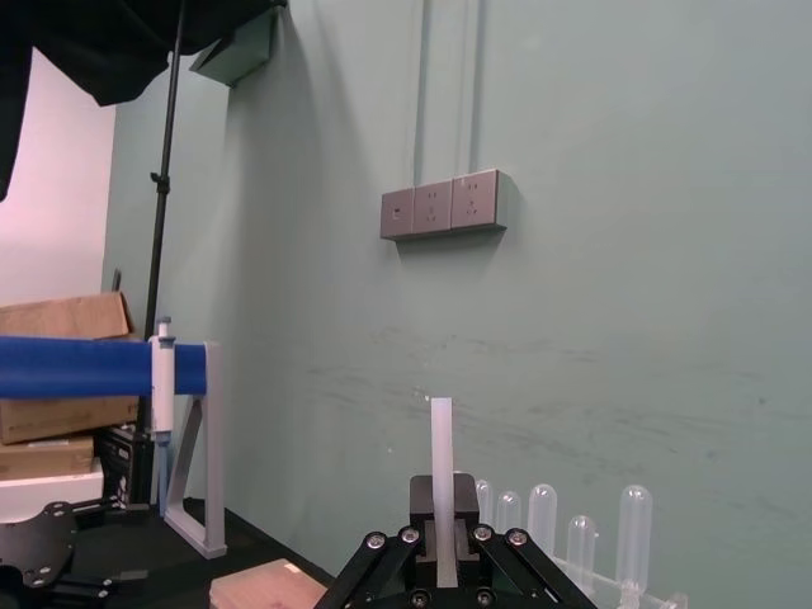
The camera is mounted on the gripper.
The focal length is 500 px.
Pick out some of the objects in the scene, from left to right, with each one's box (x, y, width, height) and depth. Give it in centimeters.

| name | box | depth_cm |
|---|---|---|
| black cloth | [0, 0, 270, 200] | 114.5 |
| cardboard box | [0, 436, 93, 45] | 153.5 |
| cardboard box | [0, 292, 137, 152] | 162.8 |
| cardboard box | [0, 459, 103, 64] | 141.3 |
| white plastic stand | [165, 343, 62, 217] | 63.5 |
| wall power socket | [381, 169, 129, 72] | 82.2 |
| clear test tube | [476, 480, 18, 45] | 30.6 |
| test tube rack | [477, 480, 211, 129] | 28.9 |
| clear test tube | [495, 491, 26, 43] | 28.9 |
| clear test tube | [528, 485, 29, 72] | 26.8 |
| clear test tube | [567, 515, 29, 80] | 25.4 |
| clear test tube | [615, 485, 38, 115] | 24.4 |

